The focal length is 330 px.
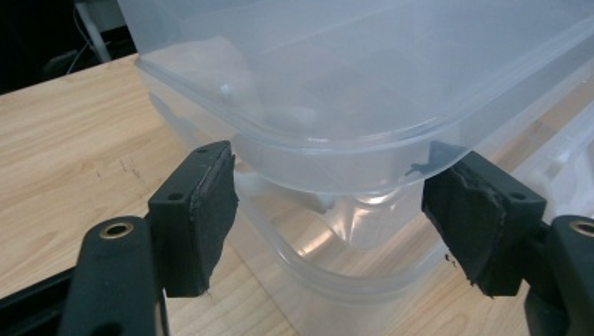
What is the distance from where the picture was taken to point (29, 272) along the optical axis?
23.1cm

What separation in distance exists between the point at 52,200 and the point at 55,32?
183.0 centimetres

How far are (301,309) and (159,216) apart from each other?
0.151 meters

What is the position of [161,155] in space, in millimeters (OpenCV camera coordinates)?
(-125, -12, 310)

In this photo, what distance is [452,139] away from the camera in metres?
0.098

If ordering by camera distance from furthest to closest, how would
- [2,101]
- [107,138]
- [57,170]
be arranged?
1. [2,101]
2. [107,138]
3. [57,170]

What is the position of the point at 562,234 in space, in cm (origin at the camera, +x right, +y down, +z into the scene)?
(5.4, 1.3, 6.5)

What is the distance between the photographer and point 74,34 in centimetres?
159.9

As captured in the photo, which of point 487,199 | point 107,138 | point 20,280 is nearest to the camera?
point 487,199

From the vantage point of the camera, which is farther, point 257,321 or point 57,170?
point 57,170

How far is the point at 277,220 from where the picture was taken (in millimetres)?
251

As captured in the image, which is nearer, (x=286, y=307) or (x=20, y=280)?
(x=286, y=307)

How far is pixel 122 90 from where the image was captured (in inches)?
15.27

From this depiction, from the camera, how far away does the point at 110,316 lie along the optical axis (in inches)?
2.04

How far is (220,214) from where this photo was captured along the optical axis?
0.093 m

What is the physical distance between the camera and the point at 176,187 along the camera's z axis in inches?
3.21

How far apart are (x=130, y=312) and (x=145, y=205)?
235mm

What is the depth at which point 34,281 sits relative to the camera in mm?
226

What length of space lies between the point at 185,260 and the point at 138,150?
0.270 metres

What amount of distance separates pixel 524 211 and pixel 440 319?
0.515 feet

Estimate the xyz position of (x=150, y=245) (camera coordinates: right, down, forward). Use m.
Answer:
(-0.030, 0.016, 0.068)

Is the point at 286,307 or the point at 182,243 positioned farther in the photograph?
the point at 286,307
